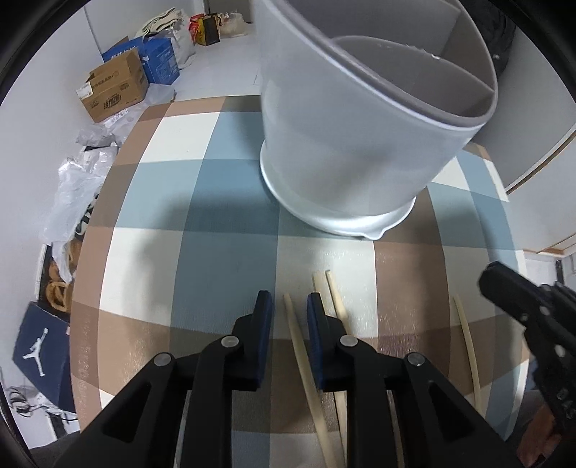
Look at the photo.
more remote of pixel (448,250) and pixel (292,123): pixel (448,250)
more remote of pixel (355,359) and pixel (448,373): pixel (448,373)
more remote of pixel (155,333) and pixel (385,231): pixel (385,231)
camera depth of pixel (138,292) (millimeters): 119
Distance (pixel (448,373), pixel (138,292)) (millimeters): 223
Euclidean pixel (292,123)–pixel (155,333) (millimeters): 136
